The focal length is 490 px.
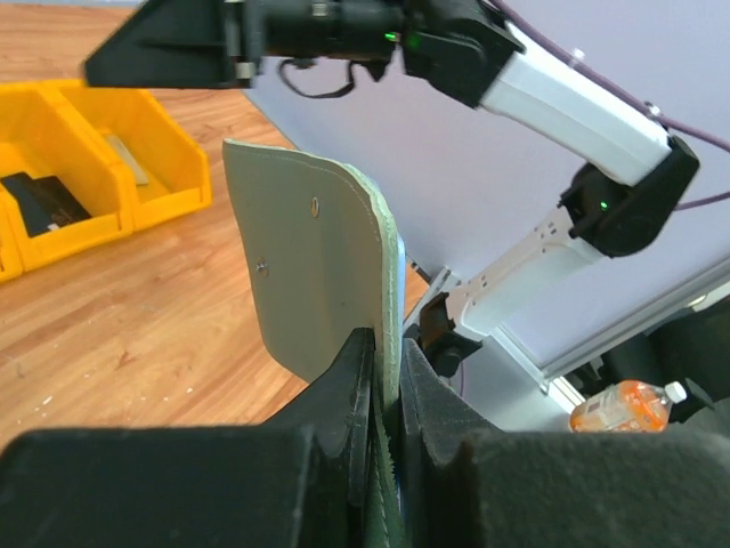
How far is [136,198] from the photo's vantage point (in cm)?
55.5

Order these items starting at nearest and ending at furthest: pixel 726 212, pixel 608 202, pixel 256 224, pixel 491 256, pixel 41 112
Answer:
pixel 256 224 < pixel 608 202 < pixel 41 112 < pixel 726 212 < pixel 491 256

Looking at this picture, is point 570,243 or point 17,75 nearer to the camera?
point 570,243

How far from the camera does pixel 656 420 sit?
0.803 metres

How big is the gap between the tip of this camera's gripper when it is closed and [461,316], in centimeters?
46.6

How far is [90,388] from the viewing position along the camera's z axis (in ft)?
1.538

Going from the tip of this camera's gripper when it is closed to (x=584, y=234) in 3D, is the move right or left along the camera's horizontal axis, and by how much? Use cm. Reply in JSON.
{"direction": "right", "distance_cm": 21.4}

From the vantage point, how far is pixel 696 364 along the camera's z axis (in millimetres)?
2277

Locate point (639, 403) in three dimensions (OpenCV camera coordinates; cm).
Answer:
(47.0, 22.2, 81.1)

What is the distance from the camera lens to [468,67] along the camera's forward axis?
0.348 meters

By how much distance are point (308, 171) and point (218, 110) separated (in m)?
0.755

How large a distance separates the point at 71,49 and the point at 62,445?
85.1cm

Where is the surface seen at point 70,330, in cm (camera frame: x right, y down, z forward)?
(-28.5, 5.5, 48.9)

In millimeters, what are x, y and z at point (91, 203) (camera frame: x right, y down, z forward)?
(-304, -78, 562)

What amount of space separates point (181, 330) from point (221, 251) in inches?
5.44

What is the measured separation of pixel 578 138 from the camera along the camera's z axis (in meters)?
0.410

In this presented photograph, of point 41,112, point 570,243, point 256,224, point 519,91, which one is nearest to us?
point 256,224

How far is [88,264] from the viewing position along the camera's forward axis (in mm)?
541

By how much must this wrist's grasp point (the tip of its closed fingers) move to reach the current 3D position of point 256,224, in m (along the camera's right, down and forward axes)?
(-0.050, -0.039, 0.047)

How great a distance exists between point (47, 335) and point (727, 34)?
0.885 m

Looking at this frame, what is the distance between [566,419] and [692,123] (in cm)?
56.0

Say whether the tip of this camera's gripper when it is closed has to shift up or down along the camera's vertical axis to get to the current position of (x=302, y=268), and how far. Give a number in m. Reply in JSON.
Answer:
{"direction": "up", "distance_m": 0.022}

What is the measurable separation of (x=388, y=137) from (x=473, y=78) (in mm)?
571

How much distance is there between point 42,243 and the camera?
1.572ft

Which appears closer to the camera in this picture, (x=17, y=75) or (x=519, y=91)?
(x=519, y=91)

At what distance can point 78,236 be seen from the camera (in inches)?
20.15

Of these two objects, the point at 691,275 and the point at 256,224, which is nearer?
the point at 256,224
